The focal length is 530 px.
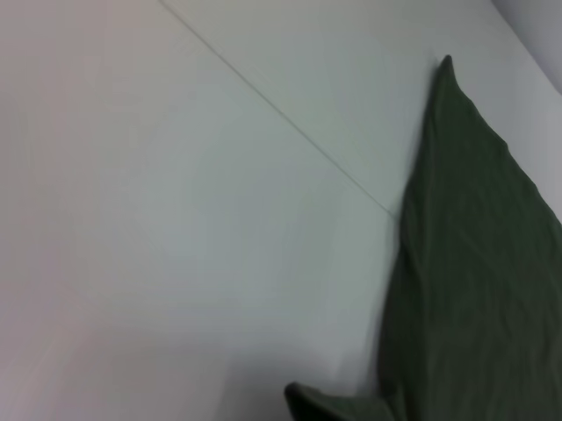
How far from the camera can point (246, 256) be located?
289 millimetres

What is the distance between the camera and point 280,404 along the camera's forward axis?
0.269 metres

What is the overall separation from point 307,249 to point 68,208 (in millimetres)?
148

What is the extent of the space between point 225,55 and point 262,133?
0.055m

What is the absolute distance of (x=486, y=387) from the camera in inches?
16.05

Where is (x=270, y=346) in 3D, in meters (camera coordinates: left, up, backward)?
(0.003, -0.069, -0.278)

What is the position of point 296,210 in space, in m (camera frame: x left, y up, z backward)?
(-0.013, 0.002, -0.333)

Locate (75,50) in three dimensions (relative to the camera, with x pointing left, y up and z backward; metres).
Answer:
(0.097, 0.080, -0.263)

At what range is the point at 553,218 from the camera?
64.2cm

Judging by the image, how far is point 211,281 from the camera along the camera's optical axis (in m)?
0.267

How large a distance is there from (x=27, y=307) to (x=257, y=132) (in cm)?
17.9

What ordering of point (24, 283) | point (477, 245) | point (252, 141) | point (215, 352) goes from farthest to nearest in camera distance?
point (477, 245)
point (252, 141)
point (215, 352)
point (24, 283)

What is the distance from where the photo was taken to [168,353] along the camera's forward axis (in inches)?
9.30

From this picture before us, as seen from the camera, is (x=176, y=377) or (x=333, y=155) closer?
(x=176, y=377)

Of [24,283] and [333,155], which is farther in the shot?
[333,155]

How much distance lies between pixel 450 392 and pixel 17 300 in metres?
0.288

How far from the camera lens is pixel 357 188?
391 mm

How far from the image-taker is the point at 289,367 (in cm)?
28.2

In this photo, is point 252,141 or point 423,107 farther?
point 423,107

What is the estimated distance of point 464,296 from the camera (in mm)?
433

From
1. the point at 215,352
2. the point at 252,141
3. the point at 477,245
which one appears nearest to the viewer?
the point at 215,352

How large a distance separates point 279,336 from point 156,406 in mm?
81

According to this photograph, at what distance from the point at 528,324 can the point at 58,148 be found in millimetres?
439
